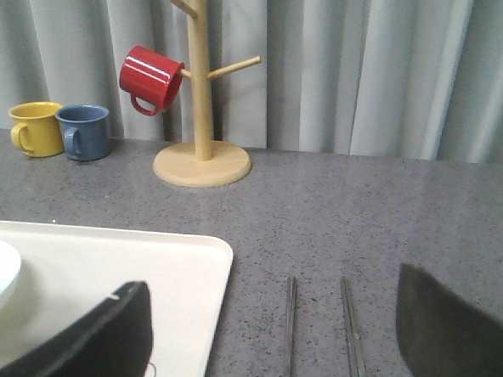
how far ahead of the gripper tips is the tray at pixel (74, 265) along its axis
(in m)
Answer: Approximately 0.283 meters.
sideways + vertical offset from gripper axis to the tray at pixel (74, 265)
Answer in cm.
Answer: Left 20.7 centimeters, down 15.1 centimeters.
